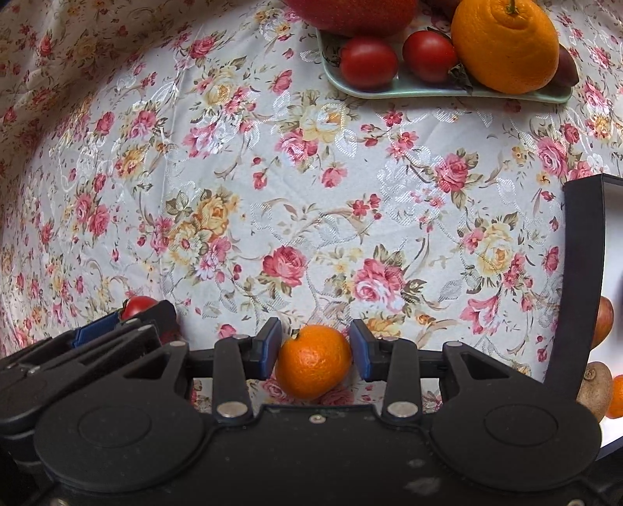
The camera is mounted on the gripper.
Operator: The spot at pixel (305, 243) and the spot at pixel (319, 385): distance in mm?
Robot: 76 millimetres
Operator: The spot at pixel (262, 237) and the spot at pixel (466, 240): distance in mm?
Robot: 115 millimetres
Operator: The spot at pixel (521, 418) and the spot at pixel (410, 212): distance in mm?
Robot: 121 millimetres
Operator: What's the distance to the spot at pixel (521, 418) from the camera position in mm?
Robot: 45 millimetres
Operator: Which is the closer of the two, the spot at pixel (319, 385) or the spot at pixel (305, 243)?
Robot: the spot at pixel (319, 385)
